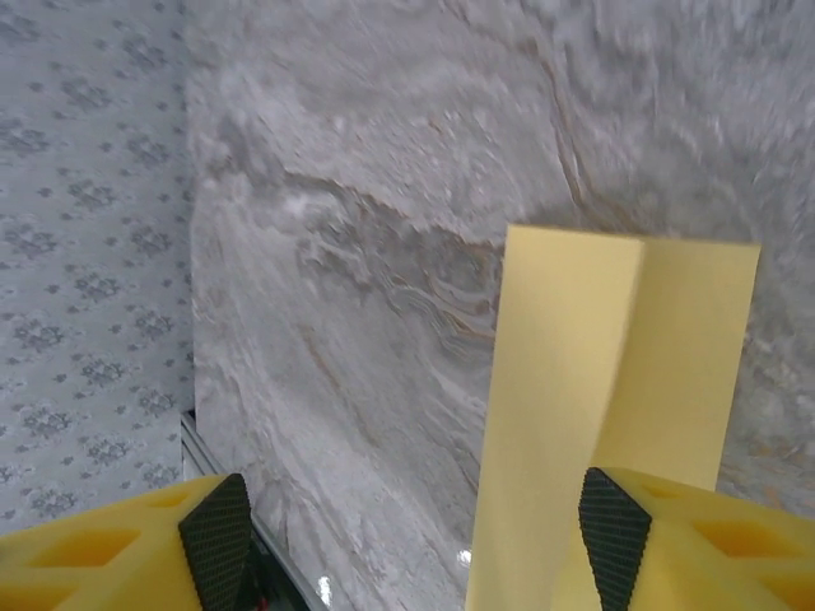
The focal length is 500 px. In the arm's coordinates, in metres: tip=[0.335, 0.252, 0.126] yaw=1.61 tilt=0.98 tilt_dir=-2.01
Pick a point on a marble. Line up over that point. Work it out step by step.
Marble: pixel (372, 136)
Where the gripper would land: (677, 402)
Gap right in the picture ≈ -0.174 m
Gap up in the picture ≈ 0.126 m
Picture right, in the arm's axes = (cos(yaw), sin(yaw)) = (cos(1.61), sin(1.61)) = (-0.039, 0.999)
Picture up, in the arm's axes = (-sin(yaw), cos(yaw)) = (-0.999, -0.039)
Move = gap right · picture right + gap up · picture up = -0.174 · (-0.039, 0.999) + 0.126 · (-0.999, -0.039) = (-0.119, -0.179) m
New position = tip + move = (0.335, 0.252) + (-0.119, -0.179) = (0.216, 0.073) m
Distance to move = √((-0.119)² + (-0.179)²) = 0.215 m
Already lined up (within 0.02 m)? 0.215 ≥ 0.02, so no
